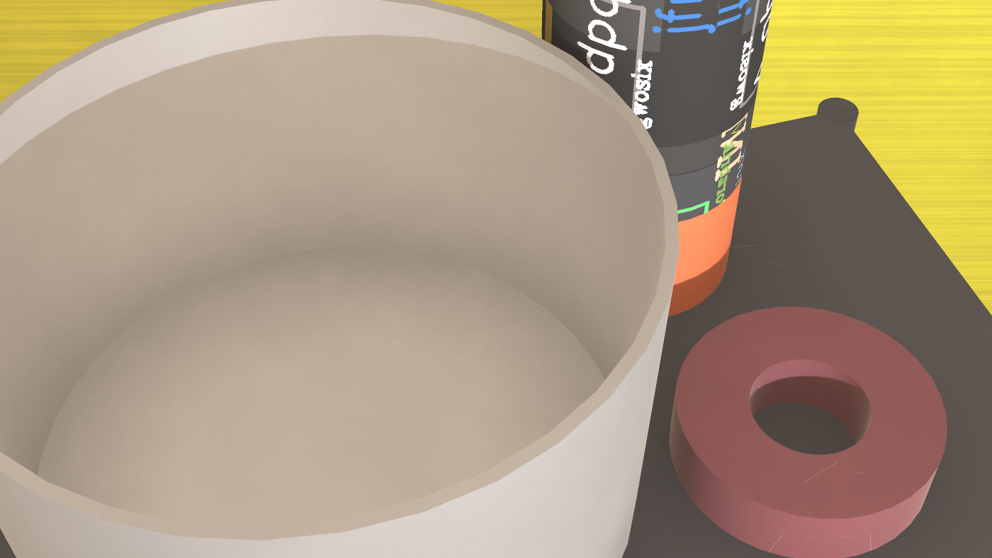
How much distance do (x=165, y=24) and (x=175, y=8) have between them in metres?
0.43

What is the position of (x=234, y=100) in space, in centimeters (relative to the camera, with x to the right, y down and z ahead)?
(-7.3, -4.9, 37.5)

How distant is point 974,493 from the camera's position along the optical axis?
1.187ft

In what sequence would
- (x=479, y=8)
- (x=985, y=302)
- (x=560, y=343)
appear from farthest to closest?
(x=985, y=302) → (x=479, y=8) → (x=560, y=343)

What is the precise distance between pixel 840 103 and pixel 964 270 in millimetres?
489

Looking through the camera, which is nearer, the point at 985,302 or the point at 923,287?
the point at 923,287

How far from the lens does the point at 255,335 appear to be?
39.6 centimetres

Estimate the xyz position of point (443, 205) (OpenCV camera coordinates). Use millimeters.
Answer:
(-15, -22, 402)

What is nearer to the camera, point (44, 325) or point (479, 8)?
point (44, 325)

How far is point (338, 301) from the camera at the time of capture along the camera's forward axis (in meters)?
0.41

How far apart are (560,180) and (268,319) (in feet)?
0.33

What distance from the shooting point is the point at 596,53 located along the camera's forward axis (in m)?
0.34

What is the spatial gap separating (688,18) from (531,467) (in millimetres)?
127

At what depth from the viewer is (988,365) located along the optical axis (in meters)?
0.39

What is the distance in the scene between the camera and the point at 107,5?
0.76 meters

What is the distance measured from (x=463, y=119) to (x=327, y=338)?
0.08m

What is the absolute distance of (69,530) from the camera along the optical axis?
25.5 cm

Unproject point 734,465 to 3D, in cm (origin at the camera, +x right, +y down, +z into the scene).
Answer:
(6.1, 4.8, 34.5)

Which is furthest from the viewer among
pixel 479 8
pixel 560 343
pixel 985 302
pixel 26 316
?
pixel 985 302

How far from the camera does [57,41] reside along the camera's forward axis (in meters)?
0.78

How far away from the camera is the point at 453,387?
38.2 centimetres

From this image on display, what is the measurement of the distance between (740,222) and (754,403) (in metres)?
0.08

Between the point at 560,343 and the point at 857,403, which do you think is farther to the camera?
the point at 560,343
